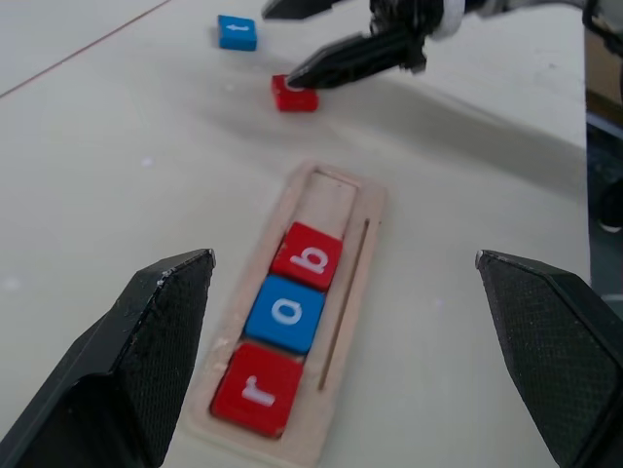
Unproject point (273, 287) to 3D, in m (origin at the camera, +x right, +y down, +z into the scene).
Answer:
(-0.019, 0.025, 0.186)

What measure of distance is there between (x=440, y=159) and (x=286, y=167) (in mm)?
116

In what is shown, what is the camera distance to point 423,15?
8.74 inches

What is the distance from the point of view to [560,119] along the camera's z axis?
35.0cm

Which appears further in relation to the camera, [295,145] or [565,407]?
[295,145]

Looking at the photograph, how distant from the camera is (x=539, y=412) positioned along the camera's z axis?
0.248 ft

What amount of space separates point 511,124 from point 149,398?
348 mm

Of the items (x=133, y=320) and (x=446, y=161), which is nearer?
(x=133, y=320)

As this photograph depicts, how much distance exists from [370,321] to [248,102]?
16.4cm

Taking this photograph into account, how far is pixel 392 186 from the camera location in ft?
0.815

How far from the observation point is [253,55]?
11.44 inches

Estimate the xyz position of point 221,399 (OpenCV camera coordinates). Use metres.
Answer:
(-0.036, 0.065, 0.154)

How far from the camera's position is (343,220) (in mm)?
221

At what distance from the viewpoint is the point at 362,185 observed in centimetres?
23.9

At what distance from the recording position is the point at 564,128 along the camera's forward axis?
34.3 centimetres

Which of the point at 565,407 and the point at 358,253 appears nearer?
the point at 565,407

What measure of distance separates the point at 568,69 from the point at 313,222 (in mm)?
378

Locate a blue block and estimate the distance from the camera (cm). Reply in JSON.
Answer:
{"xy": [238, 32], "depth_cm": 29.0}
